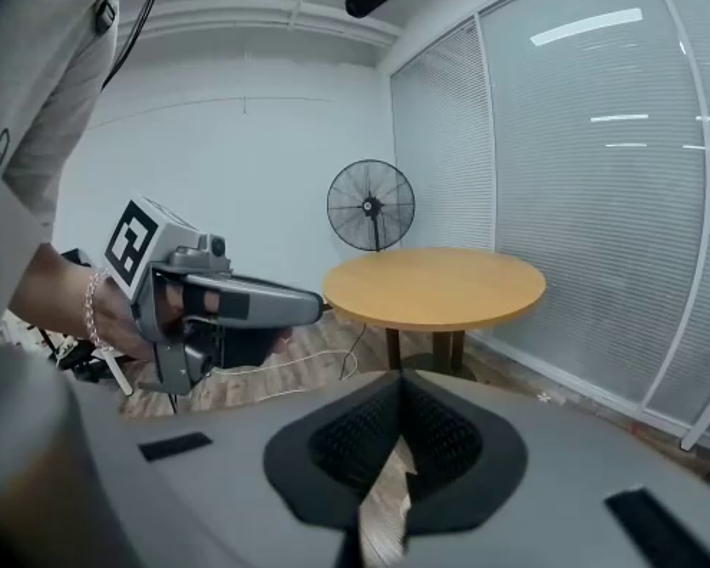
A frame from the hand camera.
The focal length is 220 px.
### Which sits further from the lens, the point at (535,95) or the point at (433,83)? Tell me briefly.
The point at (433,83), I'd say.

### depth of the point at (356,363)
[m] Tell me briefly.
1.452 metres or so.

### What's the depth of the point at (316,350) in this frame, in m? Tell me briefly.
1.640 metres.

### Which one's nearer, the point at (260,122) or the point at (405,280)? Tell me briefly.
Going with the point at (405,280).

